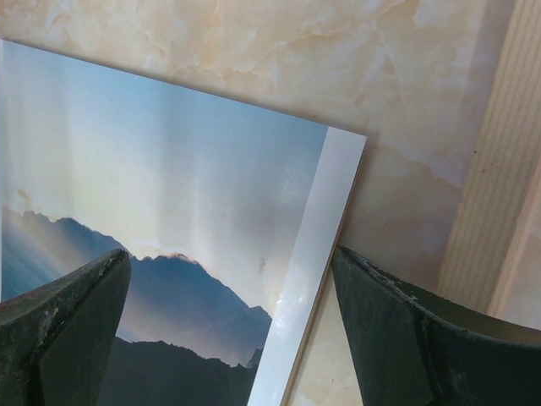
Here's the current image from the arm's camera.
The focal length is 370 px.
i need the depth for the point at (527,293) 0.123 m
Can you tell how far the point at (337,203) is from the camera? 0.150 m
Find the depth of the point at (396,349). 0.095 m
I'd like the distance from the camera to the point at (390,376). 0.099 m
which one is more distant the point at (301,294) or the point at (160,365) The point at (160,365)
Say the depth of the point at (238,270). 0.180 m
